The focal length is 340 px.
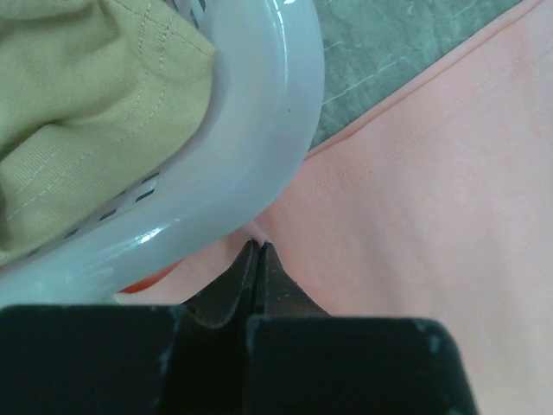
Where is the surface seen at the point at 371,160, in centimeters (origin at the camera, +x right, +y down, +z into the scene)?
(5.4, -2.7, 18.8)

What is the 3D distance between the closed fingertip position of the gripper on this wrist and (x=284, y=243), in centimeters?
4.6

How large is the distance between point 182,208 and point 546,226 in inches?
9.47

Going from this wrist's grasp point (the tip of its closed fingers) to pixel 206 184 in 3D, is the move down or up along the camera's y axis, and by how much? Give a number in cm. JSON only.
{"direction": "up", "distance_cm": 2.4}

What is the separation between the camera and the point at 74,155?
0.091m

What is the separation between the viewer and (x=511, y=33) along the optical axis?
18.2 cm

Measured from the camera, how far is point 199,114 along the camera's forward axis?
0.103 metres

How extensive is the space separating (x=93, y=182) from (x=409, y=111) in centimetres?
16.3

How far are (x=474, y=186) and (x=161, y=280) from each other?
19.2cm

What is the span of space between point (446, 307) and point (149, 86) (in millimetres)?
218

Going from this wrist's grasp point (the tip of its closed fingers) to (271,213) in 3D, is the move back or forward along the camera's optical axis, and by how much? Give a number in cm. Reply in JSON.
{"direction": "forward", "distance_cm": 3.9}

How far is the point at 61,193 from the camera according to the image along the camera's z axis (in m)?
0.084

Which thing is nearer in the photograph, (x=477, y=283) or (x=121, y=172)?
(x=121, y=172)

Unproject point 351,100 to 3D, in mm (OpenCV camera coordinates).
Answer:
(40, -58, 179)

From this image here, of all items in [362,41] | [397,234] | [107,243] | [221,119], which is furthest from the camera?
[397,234]

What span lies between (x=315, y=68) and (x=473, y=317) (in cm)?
22.4

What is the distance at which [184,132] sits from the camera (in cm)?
10.4

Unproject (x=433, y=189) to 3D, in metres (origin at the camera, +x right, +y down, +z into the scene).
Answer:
(0.093, -0.012, 0.199)

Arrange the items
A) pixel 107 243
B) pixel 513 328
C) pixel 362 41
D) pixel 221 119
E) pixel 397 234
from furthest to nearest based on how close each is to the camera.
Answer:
1. pixel 513 328
2. pixel 397 234
3. pixel 362 41
4. pixel 221 119
5. pixel 107 243

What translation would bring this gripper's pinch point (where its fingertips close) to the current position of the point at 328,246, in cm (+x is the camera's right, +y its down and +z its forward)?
(3.7, 0.4, 4.9)

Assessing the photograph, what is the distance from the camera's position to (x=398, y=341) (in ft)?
0.104

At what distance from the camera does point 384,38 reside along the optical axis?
0.174 m

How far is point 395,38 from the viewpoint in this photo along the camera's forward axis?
175 mm

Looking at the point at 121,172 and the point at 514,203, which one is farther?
the point at 514,203

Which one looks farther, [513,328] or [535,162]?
[513,328]

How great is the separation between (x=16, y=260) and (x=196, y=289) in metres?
0.121

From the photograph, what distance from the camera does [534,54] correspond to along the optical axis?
0.187 metres
